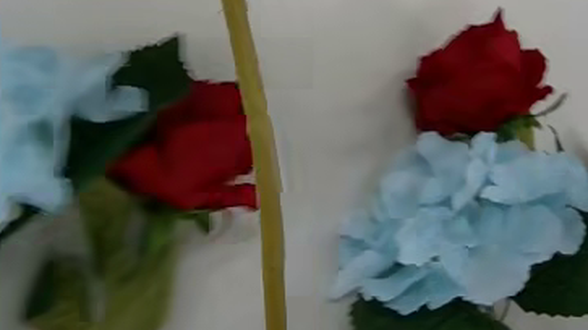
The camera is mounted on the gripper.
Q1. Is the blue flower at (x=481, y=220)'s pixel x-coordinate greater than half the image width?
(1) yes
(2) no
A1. (1) yes

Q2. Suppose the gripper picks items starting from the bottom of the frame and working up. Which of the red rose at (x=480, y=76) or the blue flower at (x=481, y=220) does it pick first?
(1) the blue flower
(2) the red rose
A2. (1) the blue flower

